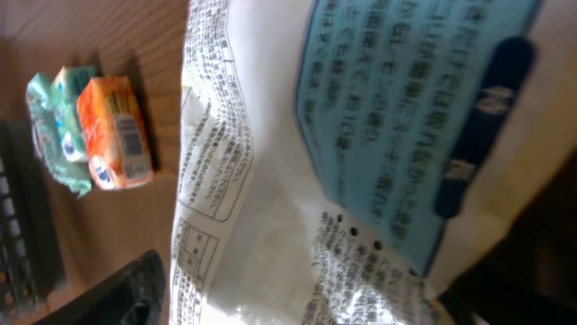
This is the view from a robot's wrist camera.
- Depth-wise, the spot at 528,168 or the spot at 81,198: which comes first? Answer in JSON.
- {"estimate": "spot at 528,168"}
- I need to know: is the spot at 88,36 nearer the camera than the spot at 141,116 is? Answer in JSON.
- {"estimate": false}
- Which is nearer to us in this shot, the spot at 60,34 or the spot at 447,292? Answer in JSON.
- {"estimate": "spot at 447,292"}
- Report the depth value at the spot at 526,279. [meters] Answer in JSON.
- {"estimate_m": 0.079}
